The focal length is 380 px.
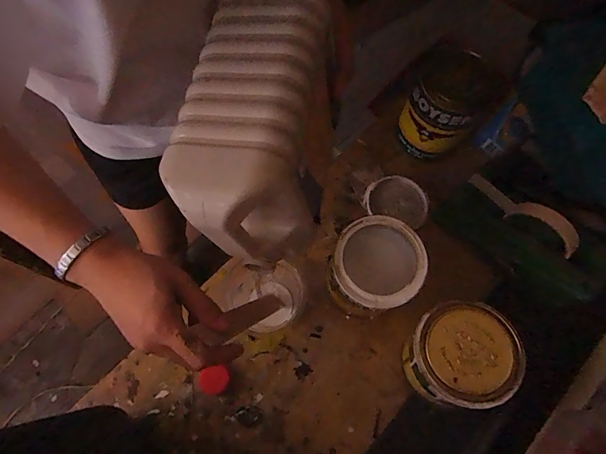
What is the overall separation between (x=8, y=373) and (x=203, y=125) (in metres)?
1.249

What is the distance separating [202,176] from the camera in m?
0.266

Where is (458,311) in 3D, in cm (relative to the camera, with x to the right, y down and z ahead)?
(16.4, 8.9, 39.7)

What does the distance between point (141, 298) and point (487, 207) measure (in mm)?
423

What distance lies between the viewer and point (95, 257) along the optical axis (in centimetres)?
31.4

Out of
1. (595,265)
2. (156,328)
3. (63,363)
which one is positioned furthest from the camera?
(63,363)

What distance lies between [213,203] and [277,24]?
0.162 m

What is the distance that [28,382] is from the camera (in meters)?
1.104

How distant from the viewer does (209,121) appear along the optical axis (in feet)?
0.953

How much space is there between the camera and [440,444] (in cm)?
46.1

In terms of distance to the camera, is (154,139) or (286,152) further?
(154,139)

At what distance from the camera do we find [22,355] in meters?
1.117

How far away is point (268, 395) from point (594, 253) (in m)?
0.443

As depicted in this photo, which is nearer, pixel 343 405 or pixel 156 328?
pixel 156 328

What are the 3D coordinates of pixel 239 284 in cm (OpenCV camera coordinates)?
(-8.9, 8.1, 53.2)

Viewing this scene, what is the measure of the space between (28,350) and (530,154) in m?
1.357

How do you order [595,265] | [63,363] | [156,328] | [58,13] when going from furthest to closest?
[63,363]
[595,265]
[156,328]
[58,13]

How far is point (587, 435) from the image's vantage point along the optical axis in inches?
13.50

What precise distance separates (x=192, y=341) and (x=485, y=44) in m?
0.514

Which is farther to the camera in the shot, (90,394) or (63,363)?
(63,363)

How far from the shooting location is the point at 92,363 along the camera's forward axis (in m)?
1.138

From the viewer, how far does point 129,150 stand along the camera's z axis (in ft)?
1.738

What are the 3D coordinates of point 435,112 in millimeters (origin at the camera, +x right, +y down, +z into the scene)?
(175, -151, 498)
